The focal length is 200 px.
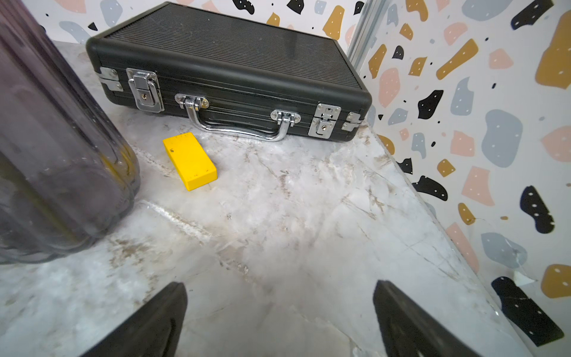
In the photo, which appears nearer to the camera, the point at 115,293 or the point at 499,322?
the point at 115,293

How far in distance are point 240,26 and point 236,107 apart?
154 mm

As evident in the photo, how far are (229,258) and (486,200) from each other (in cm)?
30.3

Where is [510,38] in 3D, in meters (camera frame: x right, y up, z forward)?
(0.253, 0.143, 0.220)

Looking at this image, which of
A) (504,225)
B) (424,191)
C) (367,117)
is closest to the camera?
(504,225)

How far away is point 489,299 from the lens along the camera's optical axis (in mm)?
184

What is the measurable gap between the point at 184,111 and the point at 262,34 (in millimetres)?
164

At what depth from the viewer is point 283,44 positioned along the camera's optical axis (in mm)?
283

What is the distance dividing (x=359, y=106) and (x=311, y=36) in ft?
0.622

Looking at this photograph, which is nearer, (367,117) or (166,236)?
(166,236)

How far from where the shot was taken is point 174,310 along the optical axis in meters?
0.086

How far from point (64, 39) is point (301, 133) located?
41.5cm

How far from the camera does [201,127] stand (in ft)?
0.765

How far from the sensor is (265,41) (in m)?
0.279

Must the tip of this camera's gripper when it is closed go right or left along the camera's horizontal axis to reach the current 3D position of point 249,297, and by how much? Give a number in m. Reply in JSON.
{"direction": "left", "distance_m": 0.024}

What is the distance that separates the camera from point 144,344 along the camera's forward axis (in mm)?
68

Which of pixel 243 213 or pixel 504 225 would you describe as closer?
pixel 243 213

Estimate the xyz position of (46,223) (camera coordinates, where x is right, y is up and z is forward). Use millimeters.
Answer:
(-130, -24, 111)

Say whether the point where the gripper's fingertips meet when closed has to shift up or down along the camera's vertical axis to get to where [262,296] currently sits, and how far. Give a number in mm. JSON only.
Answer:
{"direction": "down", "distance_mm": 31}

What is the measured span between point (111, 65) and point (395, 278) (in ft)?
1.062

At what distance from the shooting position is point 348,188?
232 mm

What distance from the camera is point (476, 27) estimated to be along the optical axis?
249 mm

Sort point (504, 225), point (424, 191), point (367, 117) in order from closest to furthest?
point (504, 225), point (424, 191), point (367, 117)

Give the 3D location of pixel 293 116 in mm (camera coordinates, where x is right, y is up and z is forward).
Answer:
(14, 65, 228)

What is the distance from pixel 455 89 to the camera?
0.271m

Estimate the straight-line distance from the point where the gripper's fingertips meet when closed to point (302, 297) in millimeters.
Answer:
69

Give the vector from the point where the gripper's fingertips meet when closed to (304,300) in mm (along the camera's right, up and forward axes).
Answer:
(17, -36, 56)
